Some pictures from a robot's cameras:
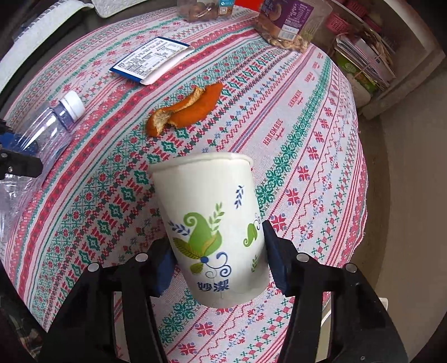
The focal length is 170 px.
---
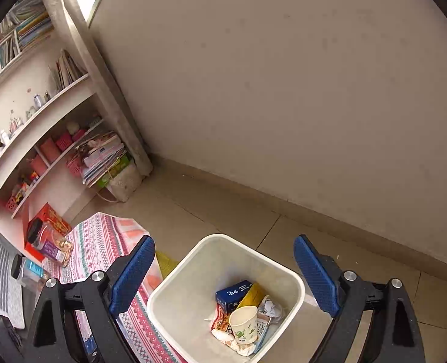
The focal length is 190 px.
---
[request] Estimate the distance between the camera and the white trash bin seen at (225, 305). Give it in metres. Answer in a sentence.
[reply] The depth of the white trash bin seen at (225, 305) is 0.397 m.
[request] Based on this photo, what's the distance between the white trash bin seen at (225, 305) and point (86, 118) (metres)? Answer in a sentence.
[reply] distance from the white trash bin seen at (225, 305) to point (86, 118) is roughly 1.285 m
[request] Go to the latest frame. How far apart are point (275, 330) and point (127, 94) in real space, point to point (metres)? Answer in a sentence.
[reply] A string stretched from point (275, 330) to point (127, 94) would measure 1.189 m.
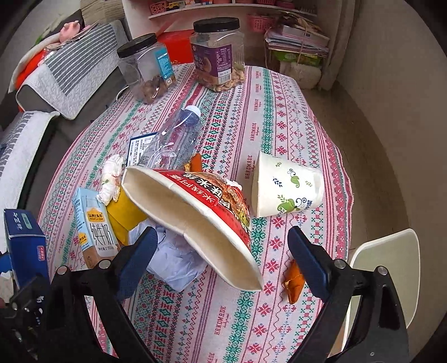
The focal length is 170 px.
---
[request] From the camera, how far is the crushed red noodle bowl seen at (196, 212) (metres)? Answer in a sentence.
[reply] The depth of the crushed red noodle bowl seen at (196, 212) is 0.114 m.
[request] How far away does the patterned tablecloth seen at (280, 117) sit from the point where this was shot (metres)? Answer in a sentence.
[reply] Along the camera's viewing axis, the patterned tablecloth seen at (280, 117) is 0.295 m out.
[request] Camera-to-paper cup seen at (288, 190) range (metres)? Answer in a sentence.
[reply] From the look of it, the paper cup seen at (288, 190) is 0.183 m from the camera.
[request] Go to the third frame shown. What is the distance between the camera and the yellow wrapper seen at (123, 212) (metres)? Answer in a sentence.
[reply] The yellow wrapper seen at (123, 212) has a depth from the camera of 0.217 m.
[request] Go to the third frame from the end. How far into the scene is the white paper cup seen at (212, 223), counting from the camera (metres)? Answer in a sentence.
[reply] The camera is separated from the white paper cup seen at (212, 223) by 0.077 m.
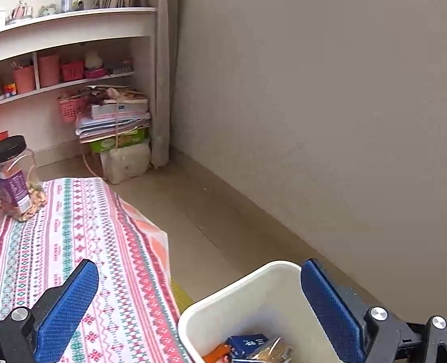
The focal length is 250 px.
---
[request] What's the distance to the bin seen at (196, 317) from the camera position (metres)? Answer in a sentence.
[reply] The bin seen at (196, 317) lies at roughly 0.320 m from the camera.
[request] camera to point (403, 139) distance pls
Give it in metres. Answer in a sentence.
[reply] Measured from the camera, point (403, 139) is 0.416 m away.
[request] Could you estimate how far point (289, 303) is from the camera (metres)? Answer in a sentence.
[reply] Along the camera's viewing axis, point (289, 303) is 0.407 m out.
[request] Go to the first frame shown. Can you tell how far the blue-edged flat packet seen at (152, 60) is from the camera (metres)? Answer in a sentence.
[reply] Relative to the camera, the blue-edged flat packet seen at (152, 60) sits at a depth of 0.151 m.
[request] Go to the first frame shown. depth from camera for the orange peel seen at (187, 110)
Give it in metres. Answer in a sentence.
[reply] The distance from the camera to the orange peel seen at (187, 110) is 0.140 m.
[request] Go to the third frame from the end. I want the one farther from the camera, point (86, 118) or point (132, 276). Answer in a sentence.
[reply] For point (86, 118) versus point (132, 276), the deeper object is point (86, 118).
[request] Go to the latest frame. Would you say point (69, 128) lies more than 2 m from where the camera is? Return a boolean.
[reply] False
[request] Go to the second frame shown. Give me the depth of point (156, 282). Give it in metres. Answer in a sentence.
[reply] Relative to the camera, point (156, 282) sits at a depth of 0.395 m.
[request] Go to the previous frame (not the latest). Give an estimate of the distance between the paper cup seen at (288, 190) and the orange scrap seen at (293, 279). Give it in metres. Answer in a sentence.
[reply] The vector from the paper cup seen at (288, 190) to the orange scrap seen at (293, 279) has a length of 0.108 m.
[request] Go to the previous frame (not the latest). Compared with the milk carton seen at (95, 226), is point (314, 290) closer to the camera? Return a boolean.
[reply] True
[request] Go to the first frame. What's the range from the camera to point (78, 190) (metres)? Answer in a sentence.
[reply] Measured from the camera, point (78, 190) is 0.117 m away.
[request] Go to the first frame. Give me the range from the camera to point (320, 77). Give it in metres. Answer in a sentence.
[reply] Point (320, 77) appears at a camera distance of 0.223 m.
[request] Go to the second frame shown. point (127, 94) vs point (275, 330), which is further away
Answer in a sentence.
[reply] Comparing how far point (127, 94) and point (275, 330) are from the camera, the farther is point (127, 94).
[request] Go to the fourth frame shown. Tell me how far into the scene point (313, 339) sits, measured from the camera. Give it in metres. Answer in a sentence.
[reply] The camera sees point (313, 339) at a depth of 0.371 m.
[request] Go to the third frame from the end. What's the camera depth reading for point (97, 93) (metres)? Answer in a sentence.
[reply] The distance from the camera to point (97, 93) is 0.751 m.
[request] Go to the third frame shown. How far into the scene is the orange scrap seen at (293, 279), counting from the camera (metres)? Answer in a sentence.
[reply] The orange scrap seen at (293, 279) is at a depth of 0.169 m.
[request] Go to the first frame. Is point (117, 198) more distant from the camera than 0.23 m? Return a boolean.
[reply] False
